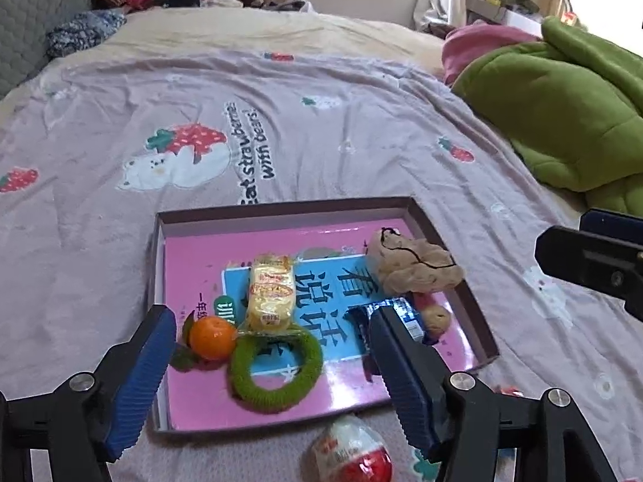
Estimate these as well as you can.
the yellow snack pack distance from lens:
11 inches
